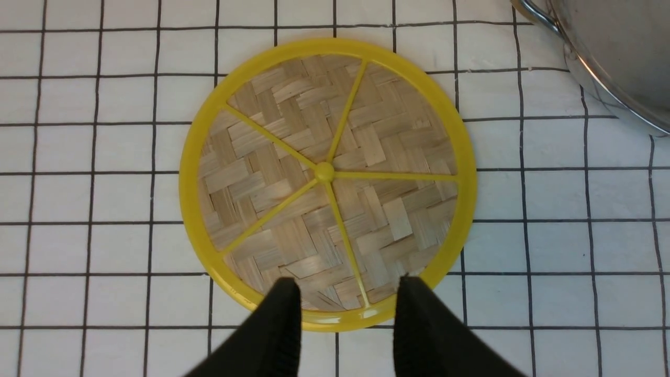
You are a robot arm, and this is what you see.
From the lens, the surface at (196, 344) is about 35.1 cm away.
The direct distance between the surface at (599, 184) and the surface at (487, 75) works out to 11.7 cm.
The surface at (504, 250) appears at a camera distance of 35.4 cm.
Measured from the camera, the surface at (177, 70) is 37.7 cm away.
The distance from the surface at (475, 234) to the surface at (219, 115) is 21.0 cm.
The estimated depth of the surface at (599, 184) from the camera is 35.8 cm.
As the crow flies, the surface at (196, 344) to the surface at (177, 70) is 21.3 cm.
The surface at (219, 115) sits 35.1 cm from the camera.
